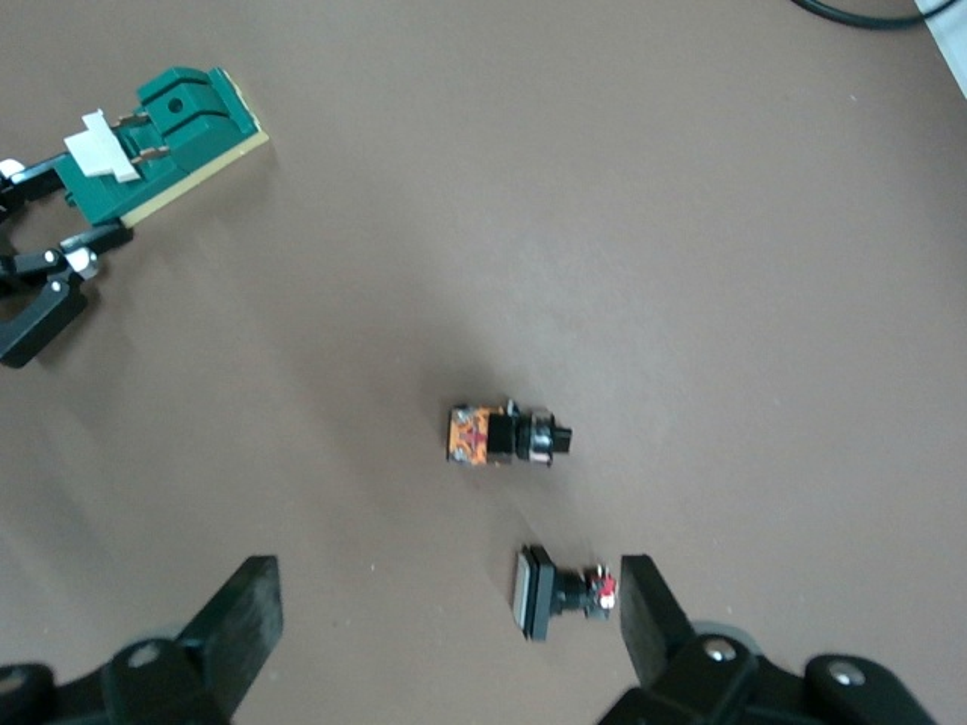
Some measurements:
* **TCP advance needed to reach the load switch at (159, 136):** 212 millimetres
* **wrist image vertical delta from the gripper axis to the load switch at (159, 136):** up: 175 millimetres
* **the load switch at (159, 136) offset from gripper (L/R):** left: 187 millimetres
